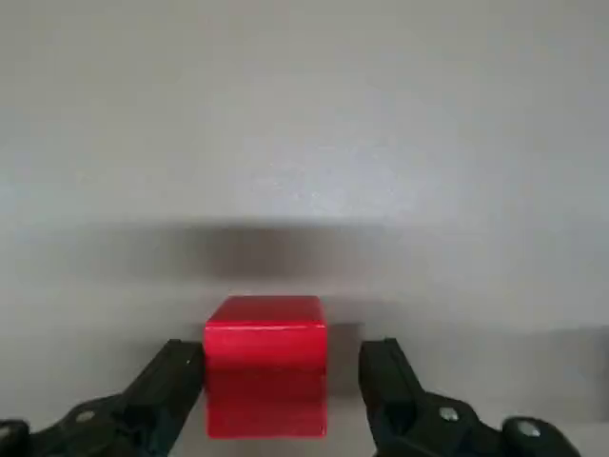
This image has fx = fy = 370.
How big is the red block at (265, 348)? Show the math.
Real span ≈ 6.1 cm
Edges: (265, 297), (265, 437)
Span in pixels = 437 - 297 = 140 px
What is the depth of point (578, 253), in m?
0.20
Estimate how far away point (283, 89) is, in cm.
19.1
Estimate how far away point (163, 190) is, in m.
0.19
